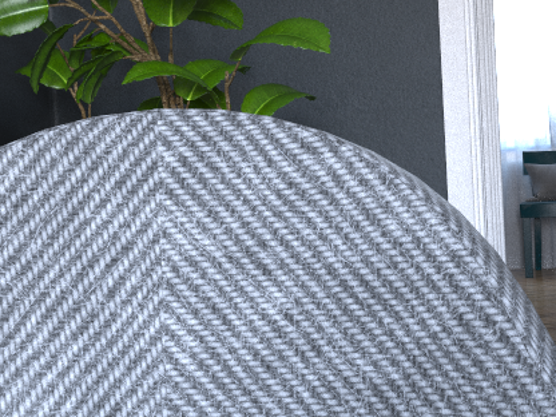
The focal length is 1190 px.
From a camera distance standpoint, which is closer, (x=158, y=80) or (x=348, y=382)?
(x=348, y=382)

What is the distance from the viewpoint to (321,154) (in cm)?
80

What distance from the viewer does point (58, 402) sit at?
0.79 metres

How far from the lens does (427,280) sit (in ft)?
2.44

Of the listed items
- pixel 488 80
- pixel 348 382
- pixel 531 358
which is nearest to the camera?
pixel 531 358

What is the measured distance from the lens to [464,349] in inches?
28.7

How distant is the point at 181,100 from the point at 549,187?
5397mm

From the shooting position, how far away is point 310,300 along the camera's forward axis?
0.79 metres

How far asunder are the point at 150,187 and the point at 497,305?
0.25 m

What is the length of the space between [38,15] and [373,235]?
7.90ft

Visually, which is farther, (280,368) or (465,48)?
(465,48)

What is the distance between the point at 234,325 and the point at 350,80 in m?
3.16

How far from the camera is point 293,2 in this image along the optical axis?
12.9ft

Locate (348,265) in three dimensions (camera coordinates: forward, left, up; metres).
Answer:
(0.78, -0.04, -0.04)

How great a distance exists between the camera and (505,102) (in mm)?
8273

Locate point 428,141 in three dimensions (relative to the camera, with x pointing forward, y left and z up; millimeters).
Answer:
(3858, -475, 216)

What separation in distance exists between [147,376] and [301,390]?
0.10 m

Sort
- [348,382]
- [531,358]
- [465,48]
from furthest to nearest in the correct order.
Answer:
[465,48] → [348,382] → [531,358]

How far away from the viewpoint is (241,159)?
2.68ft

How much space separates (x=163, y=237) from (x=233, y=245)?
0.16 ft

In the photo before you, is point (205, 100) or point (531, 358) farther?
point (205, 100)

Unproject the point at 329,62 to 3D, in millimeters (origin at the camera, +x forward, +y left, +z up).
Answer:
(3922, -166, 480)

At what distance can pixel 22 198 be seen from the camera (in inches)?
31.3
